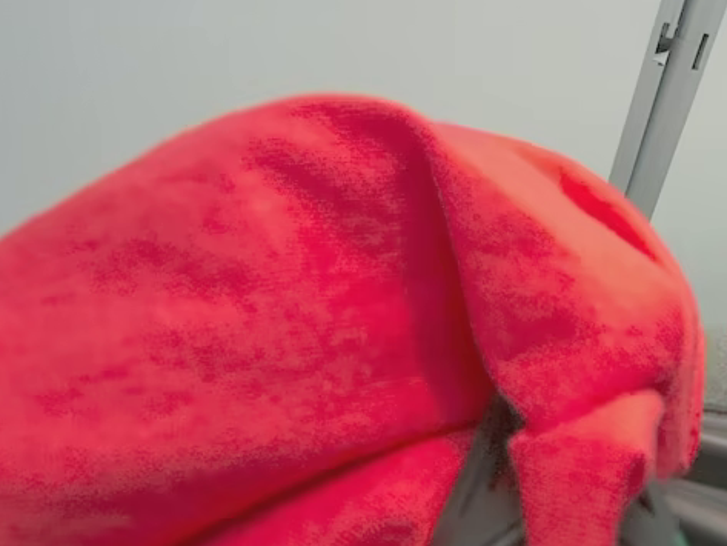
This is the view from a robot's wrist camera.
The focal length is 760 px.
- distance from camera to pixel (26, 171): 569 millimetres.
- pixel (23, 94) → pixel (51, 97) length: 16 millimetres.
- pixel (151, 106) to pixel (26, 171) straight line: 92 millimetres.
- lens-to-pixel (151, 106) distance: 575 millimetres.
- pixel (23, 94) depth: 547 millimetres.
